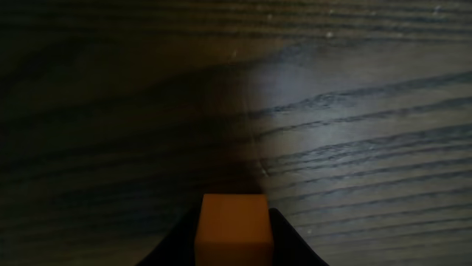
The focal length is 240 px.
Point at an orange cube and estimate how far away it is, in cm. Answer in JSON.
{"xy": [233, 239], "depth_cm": 7.5}
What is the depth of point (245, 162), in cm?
9.6
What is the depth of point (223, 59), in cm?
8.2
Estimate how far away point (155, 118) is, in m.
0.09
